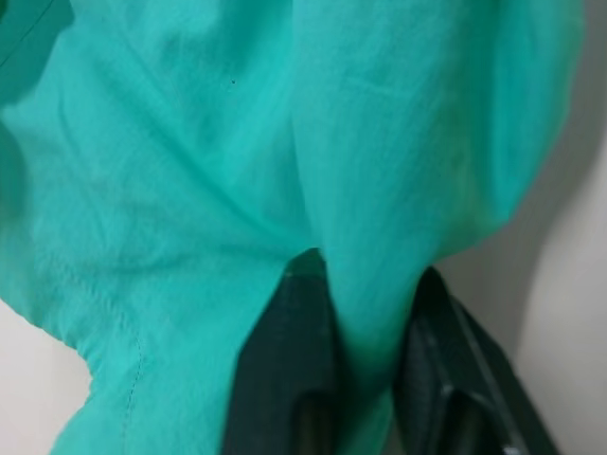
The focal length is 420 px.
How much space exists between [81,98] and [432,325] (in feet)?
0.40

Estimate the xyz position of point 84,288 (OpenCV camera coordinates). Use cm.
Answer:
(-6.9, 1.9, 13.0)

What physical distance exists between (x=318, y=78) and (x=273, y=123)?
0.100ft

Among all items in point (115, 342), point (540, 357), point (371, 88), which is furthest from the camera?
point (115, 342)

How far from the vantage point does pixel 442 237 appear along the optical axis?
0.07 m

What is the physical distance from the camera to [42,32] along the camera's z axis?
0.15 m

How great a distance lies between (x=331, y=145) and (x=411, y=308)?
2.9 cm

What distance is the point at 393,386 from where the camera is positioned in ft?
0.23

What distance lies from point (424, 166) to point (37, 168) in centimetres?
13.3

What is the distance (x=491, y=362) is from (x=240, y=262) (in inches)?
2.54

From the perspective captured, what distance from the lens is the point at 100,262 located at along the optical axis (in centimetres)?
12.5

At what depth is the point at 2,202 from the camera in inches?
6.02

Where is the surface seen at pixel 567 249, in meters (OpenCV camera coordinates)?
(0.054, 0.004, 0.085)

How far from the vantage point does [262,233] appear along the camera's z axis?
0.331 feet

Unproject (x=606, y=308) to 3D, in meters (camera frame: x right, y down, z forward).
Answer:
(0.061, 0.016, 0.083)

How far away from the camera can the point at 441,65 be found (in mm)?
62

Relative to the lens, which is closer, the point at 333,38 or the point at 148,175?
the point at 333,38

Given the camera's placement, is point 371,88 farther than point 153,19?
No

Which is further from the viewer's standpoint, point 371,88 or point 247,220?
point 247,220

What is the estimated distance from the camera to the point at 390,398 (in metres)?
0.07

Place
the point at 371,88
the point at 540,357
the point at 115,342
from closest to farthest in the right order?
1. the point at 371,88
2. the point at 540,357
3. the point at 115,342

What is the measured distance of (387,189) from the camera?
0.208ft

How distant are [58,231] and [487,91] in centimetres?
12.9
